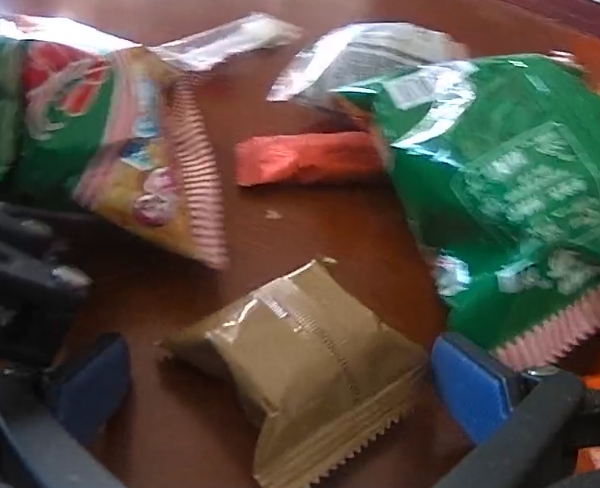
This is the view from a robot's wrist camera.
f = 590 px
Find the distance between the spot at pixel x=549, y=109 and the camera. 18.4 cm
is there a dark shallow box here no
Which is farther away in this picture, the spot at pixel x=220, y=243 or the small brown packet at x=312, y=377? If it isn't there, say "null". the spot at pixel x=220, y=243
